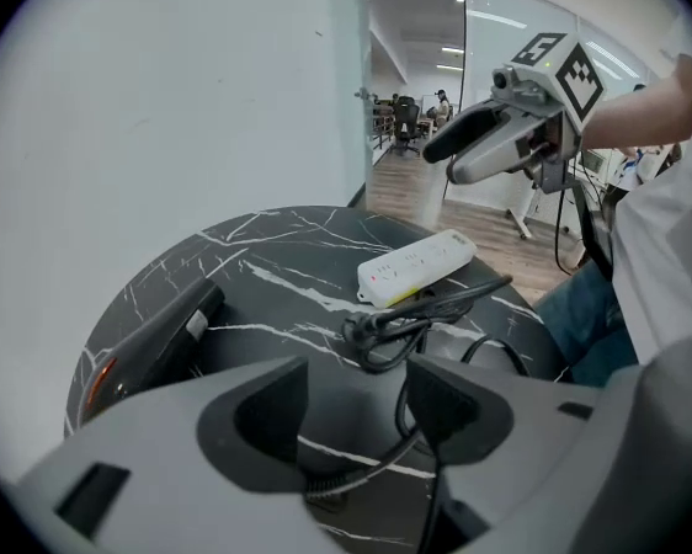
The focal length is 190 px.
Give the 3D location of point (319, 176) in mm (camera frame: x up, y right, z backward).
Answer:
(608, -166, -1039)

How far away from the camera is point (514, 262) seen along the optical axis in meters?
1.21

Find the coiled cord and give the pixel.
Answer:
(454, 305)

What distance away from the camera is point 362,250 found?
0.29 m

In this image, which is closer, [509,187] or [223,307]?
[223,307]

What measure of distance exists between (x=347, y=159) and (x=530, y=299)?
1.75 meters

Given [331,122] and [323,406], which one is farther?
[331,122]

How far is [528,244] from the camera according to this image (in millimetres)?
1351

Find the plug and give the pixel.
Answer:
(358,324)

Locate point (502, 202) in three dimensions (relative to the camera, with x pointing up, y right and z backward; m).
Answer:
(0.878, 1.855, -1.684)

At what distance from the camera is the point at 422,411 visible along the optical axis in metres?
0.07

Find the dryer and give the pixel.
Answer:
(148, 347)

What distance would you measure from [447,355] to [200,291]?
28.9 cm

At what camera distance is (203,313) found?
7.43 inches

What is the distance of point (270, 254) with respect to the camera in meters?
0.30

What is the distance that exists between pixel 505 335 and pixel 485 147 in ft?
0.67

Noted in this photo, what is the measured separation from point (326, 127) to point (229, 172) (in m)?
0.77

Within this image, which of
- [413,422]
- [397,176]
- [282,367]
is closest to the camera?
[282,367]

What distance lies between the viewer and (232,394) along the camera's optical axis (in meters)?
0.05

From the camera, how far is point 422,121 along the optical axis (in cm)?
278.1

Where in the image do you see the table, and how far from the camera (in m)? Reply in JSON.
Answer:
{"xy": [270, 236], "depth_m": 0.339}
